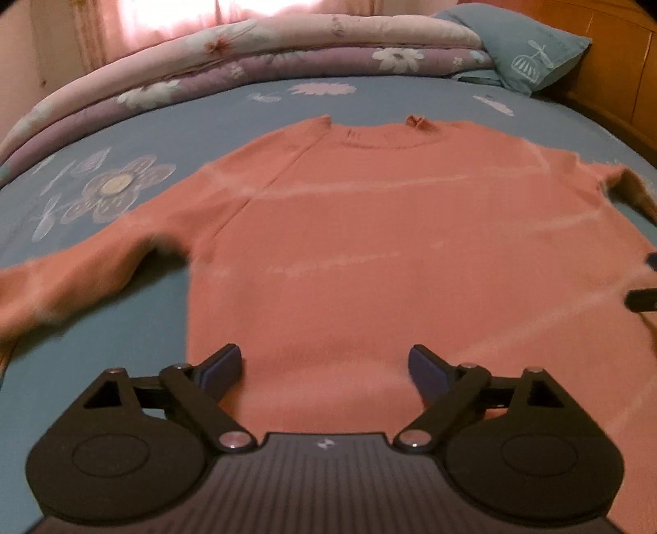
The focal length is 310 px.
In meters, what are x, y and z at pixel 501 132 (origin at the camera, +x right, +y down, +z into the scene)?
(0.269, -0.222, 0.373)

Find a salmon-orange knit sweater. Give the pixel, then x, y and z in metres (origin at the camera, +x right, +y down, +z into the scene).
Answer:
(390, 246), at (0.045, -0.021, 0.207)

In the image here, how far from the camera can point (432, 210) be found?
23.6 cm

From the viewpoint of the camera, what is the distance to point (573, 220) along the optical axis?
0.747 feet

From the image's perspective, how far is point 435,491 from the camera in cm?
4.4

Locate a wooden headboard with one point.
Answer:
[616, 74]

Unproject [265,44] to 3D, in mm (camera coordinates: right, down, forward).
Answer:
(-160, -614, 626)

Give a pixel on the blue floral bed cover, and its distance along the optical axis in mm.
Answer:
[122,136], 499 mm

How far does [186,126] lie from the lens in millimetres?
469

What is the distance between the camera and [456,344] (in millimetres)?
151

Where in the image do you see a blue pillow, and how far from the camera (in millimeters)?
(529, 54), 600 millimeters

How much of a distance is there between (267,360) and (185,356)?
51mm

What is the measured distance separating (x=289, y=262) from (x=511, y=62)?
101.9 cm

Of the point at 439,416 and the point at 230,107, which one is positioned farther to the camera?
the point at 230,107

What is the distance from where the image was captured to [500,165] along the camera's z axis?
0.30 m

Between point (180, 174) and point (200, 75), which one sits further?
point (200, 75)

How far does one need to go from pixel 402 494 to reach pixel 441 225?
20.9cm

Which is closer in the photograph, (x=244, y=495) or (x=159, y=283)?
(x=244, y=495)

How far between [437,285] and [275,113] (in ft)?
1.38

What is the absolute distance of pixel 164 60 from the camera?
0.58 m

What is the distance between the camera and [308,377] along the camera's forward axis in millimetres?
144
